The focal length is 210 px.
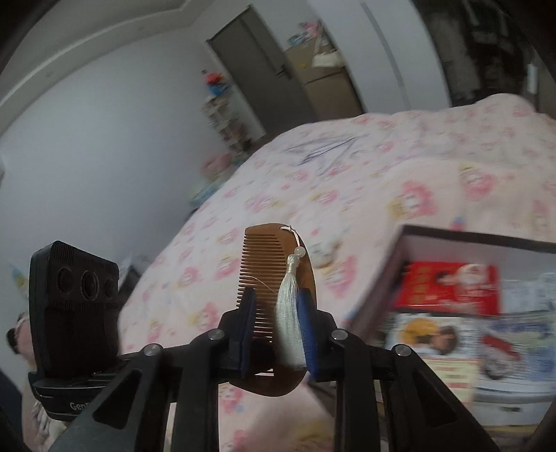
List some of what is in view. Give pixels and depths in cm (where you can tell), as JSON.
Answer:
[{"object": "bed cover", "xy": [348, 191]}, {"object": "white tassel", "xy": [288, 313], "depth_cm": 11.6}, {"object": "box", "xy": [469, 313]}]

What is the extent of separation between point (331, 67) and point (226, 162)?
1.353 metres

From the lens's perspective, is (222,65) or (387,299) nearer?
(387,299)

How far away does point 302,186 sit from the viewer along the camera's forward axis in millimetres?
702

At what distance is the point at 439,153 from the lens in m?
0.463

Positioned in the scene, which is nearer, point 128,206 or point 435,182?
point 435,182

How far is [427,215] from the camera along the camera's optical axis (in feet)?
0.951

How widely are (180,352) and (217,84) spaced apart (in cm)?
267.5

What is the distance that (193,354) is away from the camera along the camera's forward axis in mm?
68

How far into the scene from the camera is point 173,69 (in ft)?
5.219

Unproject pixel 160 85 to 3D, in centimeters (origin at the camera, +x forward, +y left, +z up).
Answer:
(154.5, 118.0, 155.8)

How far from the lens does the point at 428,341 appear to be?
0.534ft

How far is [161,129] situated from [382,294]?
219.6cm

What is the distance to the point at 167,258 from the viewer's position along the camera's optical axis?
31.47 inches

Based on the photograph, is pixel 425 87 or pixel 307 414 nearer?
pixel 307 414

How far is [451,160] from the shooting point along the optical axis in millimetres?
295

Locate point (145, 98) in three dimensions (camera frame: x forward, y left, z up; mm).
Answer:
(1479, 1271, 1367)

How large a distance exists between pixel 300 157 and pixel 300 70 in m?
1.201
